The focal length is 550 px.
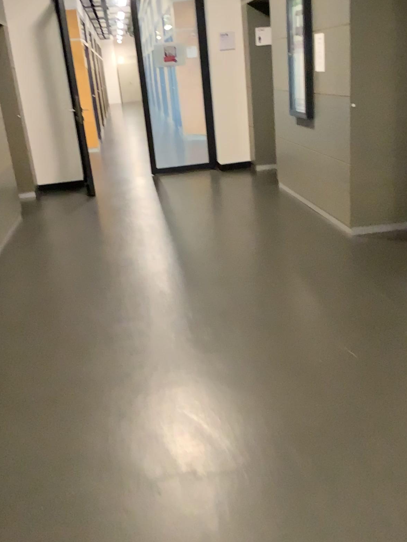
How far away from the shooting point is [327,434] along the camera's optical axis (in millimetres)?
2208

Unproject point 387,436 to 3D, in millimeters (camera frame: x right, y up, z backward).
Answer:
(708, -639, -2161)

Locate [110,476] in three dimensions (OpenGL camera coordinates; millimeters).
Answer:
(-347, -768, -2107)

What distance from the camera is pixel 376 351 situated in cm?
279

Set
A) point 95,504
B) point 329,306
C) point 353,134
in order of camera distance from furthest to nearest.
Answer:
point 353,134
point 329,306
point 95,504

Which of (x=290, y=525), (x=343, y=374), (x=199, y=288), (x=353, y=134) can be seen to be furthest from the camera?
(x=353, y=134)

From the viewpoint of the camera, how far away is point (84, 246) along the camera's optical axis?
4.89 meters

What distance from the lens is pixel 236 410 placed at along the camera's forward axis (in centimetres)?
242

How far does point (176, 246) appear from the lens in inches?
182

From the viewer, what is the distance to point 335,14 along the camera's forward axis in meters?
4.14

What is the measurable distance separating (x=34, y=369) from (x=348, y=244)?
102 inches

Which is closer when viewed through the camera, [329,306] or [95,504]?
[95,504]

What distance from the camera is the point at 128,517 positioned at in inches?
75.2

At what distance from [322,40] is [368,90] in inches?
28.9

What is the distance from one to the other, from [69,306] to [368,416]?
2145 mm

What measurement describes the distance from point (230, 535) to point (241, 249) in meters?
2.83

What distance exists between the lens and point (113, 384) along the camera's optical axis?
271cm

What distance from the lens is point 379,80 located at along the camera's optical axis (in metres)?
4.02

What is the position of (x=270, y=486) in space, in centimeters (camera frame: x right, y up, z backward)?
(23, -76, -198)

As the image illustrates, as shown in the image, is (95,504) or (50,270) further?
(50,270)

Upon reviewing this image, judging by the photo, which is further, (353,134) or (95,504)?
(353,134)

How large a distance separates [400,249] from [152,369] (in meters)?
2.33

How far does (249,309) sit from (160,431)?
1235 mm
